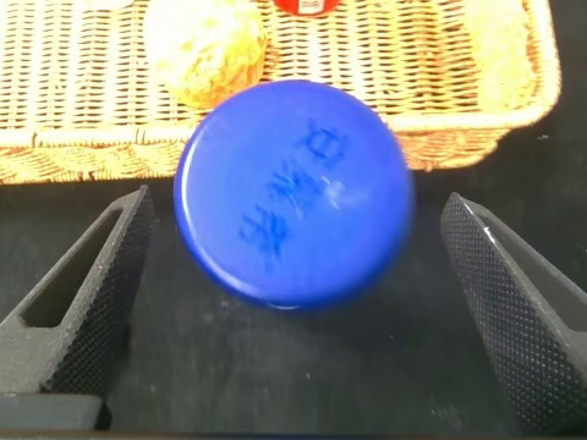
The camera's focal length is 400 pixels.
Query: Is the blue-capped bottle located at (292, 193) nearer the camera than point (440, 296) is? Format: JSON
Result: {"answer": true}
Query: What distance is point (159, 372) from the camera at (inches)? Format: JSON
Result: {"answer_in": 9.2}
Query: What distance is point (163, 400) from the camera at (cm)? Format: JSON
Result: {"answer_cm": 22.9}
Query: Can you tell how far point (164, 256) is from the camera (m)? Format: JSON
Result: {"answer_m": 0.248}
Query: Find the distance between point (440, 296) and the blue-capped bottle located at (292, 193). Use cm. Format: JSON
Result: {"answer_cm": 19.2}
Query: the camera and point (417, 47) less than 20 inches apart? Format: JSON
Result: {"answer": true}
